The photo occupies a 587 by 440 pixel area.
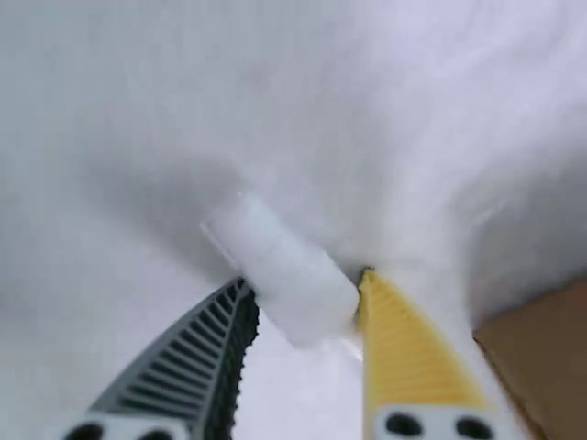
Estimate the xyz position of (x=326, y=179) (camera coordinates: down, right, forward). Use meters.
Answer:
(-0.010, 0.012, 0.119)

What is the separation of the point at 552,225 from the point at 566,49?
0.050 m

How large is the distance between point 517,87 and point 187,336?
0.103 m

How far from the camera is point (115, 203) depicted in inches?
4.76

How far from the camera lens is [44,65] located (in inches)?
4.13

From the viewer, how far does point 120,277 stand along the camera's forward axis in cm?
13.3

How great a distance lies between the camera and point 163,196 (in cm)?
12.0

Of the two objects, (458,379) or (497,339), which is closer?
(458,379)

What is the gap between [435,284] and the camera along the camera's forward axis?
133 mm

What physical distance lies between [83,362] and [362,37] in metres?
0.139

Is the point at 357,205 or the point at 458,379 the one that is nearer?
the point at 458,379

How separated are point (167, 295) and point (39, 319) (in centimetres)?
4.6

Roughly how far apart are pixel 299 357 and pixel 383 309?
0.146 feet

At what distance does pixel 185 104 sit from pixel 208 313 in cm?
5.4

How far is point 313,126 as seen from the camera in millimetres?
112

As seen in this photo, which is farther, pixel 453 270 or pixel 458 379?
pixel 453 270

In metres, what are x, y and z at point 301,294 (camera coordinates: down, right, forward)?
(0.022, 0.005, 0.117)

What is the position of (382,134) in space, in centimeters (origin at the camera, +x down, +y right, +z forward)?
(-2.2, 2.7, 11.3)

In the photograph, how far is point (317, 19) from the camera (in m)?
0.100

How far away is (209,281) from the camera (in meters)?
0.133

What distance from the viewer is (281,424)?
6.08 inches
